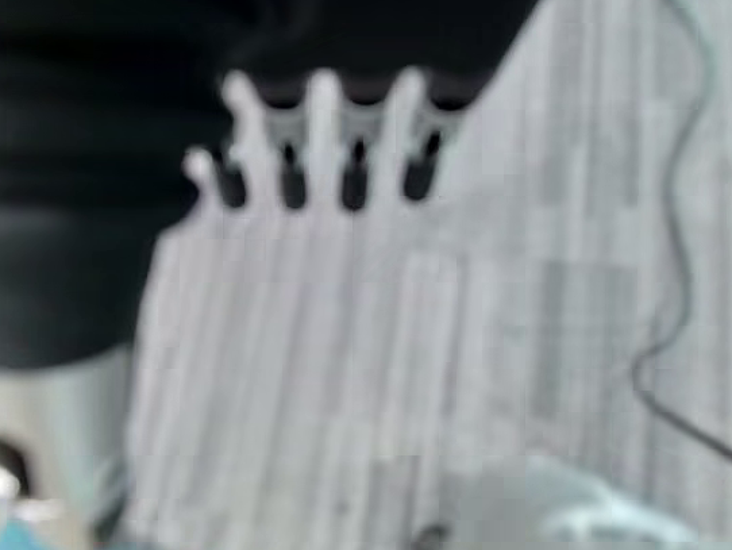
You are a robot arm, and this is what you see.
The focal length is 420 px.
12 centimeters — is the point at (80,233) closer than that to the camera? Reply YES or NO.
YES.

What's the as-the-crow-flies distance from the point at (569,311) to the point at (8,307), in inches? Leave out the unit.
23.5

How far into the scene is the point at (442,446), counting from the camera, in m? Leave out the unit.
0.580

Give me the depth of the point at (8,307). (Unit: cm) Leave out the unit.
11.3

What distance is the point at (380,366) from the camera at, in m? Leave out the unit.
0.608

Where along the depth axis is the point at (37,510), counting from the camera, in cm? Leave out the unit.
19.9

